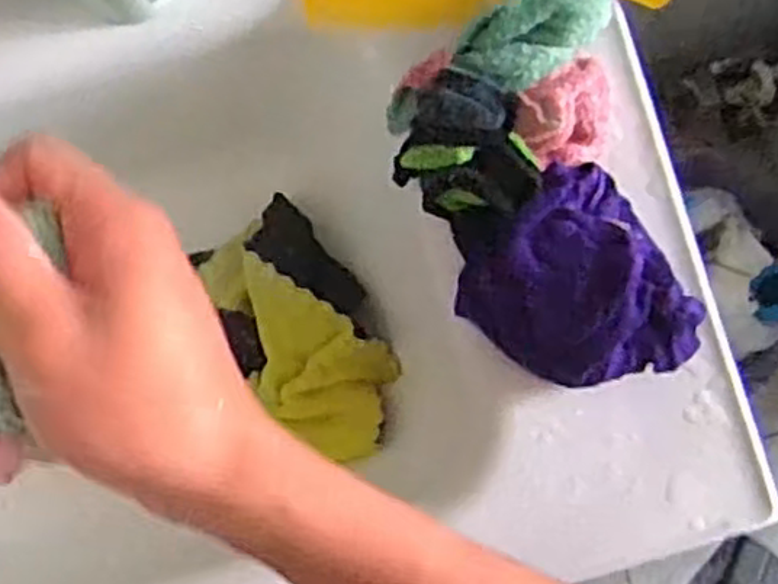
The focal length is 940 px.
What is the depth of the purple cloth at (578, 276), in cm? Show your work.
Edge pixels: (541, 173), (680, 368)
Real size ≈ 12.4 cm
Size in pixels = √((680 − 541)² + (368 − 173)²) = 239 px
Distance from the camera = focal length × real size / size in pixels = 940 × 12.4 / 239 = 48.8 cm
